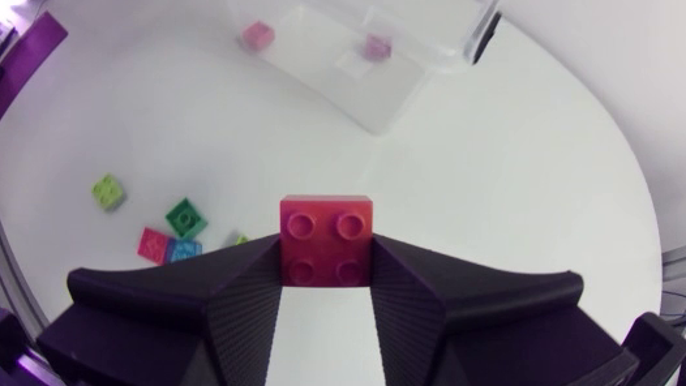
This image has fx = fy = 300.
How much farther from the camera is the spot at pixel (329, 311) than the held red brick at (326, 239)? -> 0.179 m
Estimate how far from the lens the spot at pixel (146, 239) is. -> 0.249 m
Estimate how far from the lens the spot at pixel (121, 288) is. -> 0.038 m
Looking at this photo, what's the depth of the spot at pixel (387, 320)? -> 0.078 m
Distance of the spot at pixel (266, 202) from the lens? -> 0.298 m
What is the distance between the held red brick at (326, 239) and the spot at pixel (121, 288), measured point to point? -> 0.067 m
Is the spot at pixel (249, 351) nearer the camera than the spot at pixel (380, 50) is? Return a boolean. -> true
